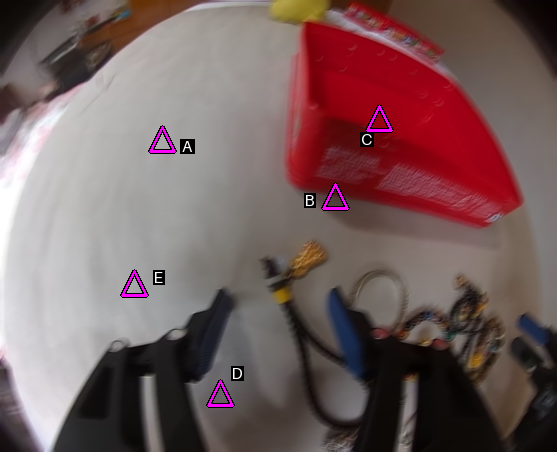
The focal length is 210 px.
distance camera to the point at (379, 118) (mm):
195
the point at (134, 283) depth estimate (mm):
115
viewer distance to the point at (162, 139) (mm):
152
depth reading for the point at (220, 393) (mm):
101
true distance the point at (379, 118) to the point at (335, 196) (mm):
134
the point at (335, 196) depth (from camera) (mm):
152
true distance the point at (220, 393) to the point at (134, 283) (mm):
90
